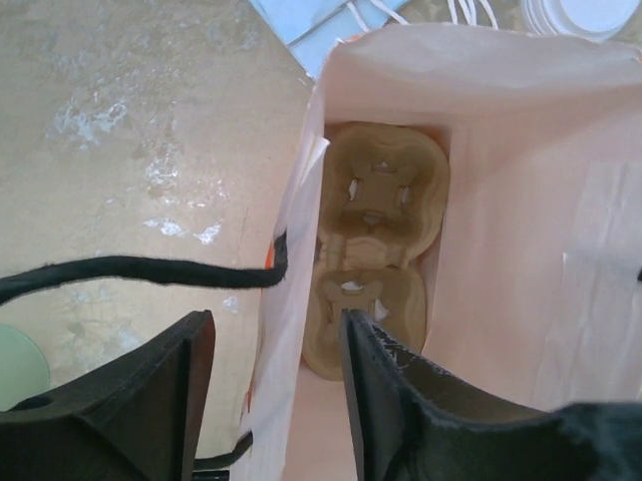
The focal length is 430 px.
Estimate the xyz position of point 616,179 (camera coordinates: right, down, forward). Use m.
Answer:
(0.109, -0.022, 0.163)

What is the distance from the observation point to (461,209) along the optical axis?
0.316m

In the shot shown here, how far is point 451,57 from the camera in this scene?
0.139 metres

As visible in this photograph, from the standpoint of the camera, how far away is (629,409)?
0.034 m

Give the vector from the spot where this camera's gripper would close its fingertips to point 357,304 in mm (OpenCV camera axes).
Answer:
(48, 33, 258)

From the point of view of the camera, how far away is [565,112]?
0.186 meters

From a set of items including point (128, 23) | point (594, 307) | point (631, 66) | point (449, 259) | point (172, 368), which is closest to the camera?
point (172, 368)

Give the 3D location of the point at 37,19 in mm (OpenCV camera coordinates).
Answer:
(-246, -192, 361)

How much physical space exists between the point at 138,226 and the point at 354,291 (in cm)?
20.9

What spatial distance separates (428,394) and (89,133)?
15.61 inches

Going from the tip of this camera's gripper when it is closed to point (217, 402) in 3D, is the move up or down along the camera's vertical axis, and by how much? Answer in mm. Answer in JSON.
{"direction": "down", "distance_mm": 137}

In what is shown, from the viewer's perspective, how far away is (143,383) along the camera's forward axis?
0.083 m

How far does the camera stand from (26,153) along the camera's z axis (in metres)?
0.379

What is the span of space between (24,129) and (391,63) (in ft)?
1.235

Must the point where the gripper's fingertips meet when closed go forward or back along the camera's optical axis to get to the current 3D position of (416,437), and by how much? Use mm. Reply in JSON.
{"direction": "back", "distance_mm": 76}

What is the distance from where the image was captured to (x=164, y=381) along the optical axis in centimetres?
9.4

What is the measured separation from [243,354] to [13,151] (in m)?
0.284

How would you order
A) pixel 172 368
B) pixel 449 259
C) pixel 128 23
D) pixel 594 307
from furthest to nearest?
pixel 128 23 > pixel 449 259 > pixel 594 307 > pixel 172 368

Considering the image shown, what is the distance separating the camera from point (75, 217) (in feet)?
1.282

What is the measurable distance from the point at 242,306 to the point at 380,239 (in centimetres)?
14.9

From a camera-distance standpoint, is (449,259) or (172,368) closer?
(172,368)

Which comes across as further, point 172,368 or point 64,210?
point 64,210

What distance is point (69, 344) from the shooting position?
412 millimetres

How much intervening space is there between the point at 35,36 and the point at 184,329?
38.1 cm

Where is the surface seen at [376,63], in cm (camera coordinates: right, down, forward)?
(1.8, -5.8, 14.3)

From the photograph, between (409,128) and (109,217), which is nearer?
(409,128)

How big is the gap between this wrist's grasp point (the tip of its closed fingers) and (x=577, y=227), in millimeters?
131
